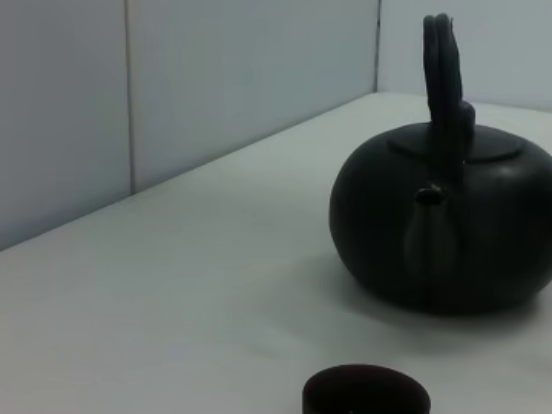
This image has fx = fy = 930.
To get rid of the spout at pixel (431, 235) with a single half-width crop, which side should I cut away, right or left?
right
Is less or more of the teapot found on the photo's right half than on its left half?
more
With pixel columns counted from the left edge, is the centre column minus the spout's column negative or positive?
negative
From which side should air be blown at the teapot to move it toward the photo's middle, left or right?
right
